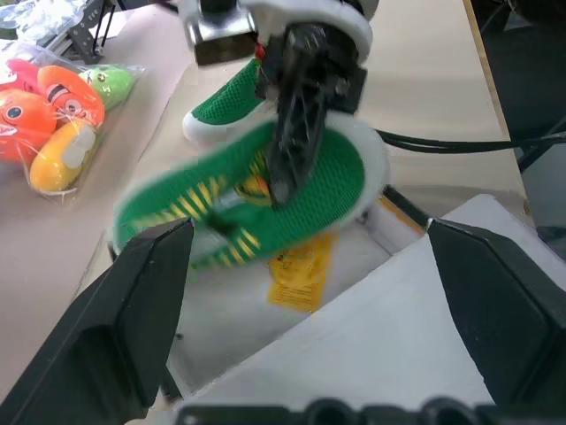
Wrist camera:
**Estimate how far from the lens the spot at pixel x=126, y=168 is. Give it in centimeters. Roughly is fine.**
38 cm

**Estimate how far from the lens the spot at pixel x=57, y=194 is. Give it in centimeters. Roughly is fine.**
38 cm

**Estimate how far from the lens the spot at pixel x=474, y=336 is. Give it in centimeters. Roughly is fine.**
8 cm

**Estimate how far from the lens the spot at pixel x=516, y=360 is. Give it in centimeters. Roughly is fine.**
7 cm

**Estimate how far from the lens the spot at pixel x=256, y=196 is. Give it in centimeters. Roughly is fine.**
21 cm

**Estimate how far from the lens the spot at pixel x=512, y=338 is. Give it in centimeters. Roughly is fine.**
7 cm

